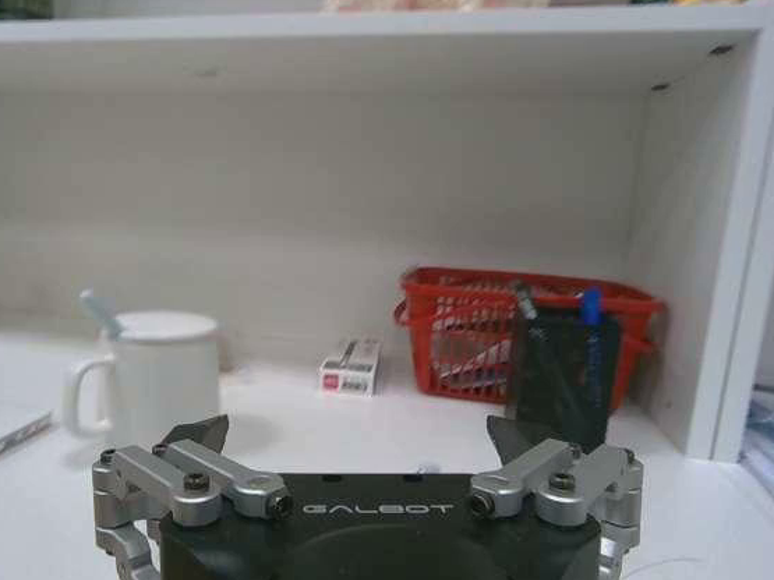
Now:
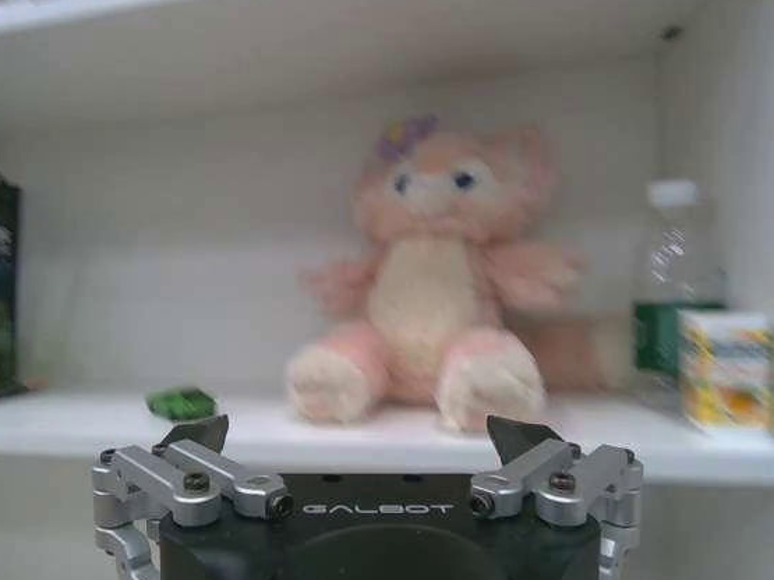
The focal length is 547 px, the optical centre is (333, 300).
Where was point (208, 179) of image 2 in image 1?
out of view
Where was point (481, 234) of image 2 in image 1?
out of view
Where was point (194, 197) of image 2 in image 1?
out of view
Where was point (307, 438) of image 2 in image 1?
[344, 13]
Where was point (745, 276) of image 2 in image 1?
out of view
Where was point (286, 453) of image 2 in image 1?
[326, 22]
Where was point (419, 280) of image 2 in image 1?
out of view
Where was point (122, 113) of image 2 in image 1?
out of view
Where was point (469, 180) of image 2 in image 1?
out of view
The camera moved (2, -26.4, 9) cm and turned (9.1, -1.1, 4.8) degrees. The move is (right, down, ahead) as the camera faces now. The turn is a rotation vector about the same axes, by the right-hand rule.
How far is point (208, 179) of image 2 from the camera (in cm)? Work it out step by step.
Same point in image 1: out of view, so can't triangulate
Depth ≈ 64.3 cm
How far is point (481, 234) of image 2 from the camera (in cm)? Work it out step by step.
Same point in image 1: out of view, so can't triangulate
Depth ≈ 47.8 cm
